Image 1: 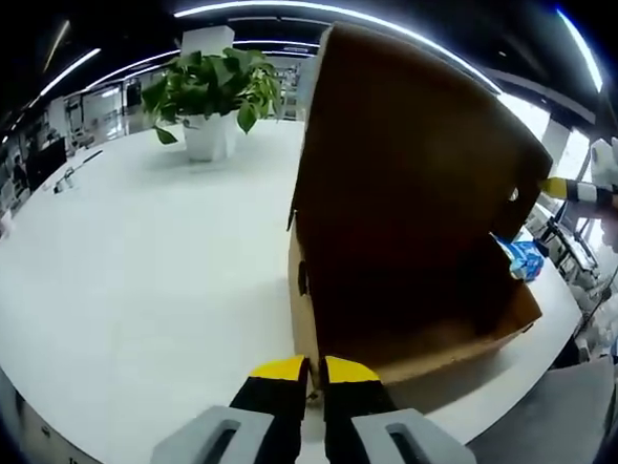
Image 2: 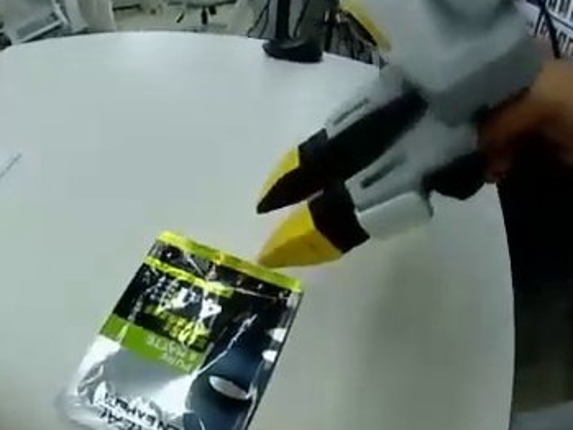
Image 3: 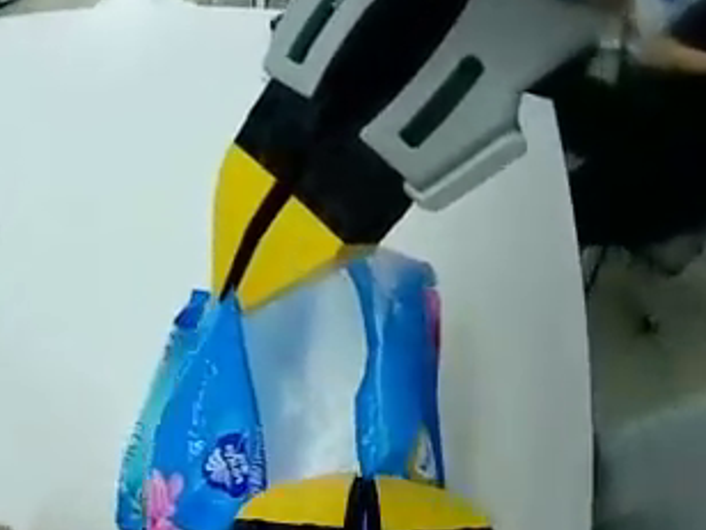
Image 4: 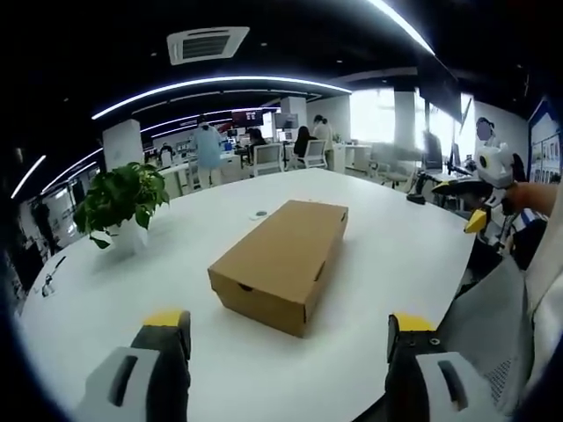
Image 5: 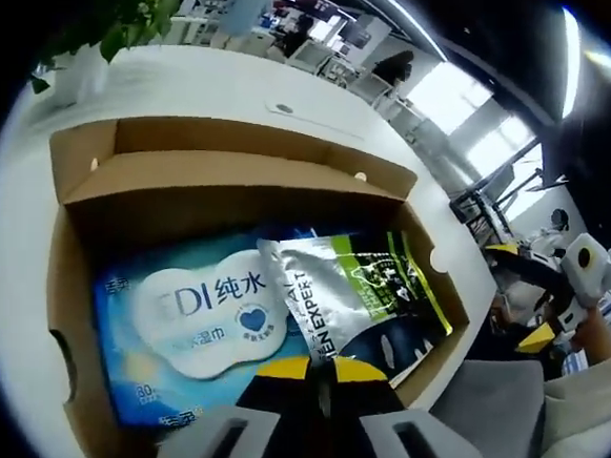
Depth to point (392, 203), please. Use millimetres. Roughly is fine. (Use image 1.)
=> 196 mm
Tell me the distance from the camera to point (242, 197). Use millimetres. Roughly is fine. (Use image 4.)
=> 825 mm
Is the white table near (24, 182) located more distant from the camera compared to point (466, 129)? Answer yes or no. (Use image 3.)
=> Yes
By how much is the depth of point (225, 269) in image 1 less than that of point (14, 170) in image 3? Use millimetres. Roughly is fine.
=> 182 mm
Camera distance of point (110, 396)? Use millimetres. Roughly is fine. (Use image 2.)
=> 176 mm
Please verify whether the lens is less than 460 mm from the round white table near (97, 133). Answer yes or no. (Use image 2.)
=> Yes
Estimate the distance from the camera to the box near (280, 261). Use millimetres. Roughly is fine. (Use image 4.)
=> 266 mm
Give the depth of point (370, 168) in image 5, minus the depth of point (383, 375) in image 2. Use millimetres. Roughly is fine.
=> 57 mm
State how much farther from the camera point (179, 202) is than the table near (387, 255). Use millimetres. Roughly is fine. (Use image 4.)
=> 459 mm
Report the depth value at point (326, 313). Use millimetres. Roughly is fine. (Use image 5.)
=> 130 mm
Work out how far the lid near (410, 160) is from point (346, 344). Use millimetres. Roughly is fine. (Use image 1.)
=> 180 mm
